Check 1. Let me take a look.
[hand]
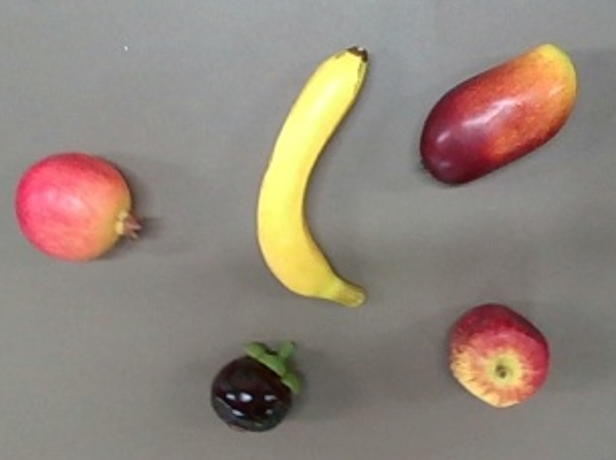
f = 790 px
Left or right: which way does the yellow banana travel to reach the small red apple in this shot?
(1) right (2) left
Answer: 1
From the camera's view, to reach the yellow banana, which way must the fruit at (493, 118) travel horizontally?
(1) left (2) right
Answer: 1
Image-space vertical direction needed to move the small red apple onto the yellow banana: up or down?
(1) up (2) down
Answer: 1
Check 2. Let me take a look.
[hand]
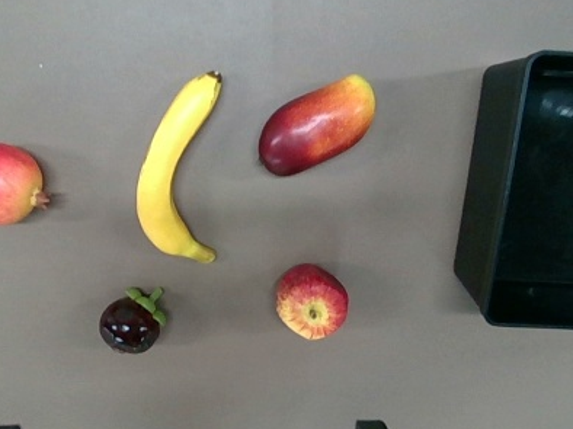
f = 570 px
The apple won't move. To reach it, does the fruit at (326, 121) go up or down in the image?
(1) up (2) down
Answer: 2
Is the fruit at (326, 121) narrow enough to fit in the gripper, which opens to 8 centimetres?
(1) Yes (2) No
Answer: 1
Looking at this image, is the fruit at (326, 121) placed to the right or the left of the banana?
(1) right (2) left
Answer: 1
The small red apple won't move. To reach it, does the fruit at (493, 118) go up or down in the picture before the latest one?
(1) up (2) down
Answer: 2
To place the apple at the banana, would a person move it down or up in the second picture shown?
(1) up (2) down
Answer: 1
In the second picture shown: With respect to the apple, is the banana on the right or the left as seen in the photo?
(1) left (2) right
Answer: 1
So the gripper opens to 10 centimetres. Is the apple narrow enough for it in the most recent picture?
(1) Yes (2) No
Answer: 1
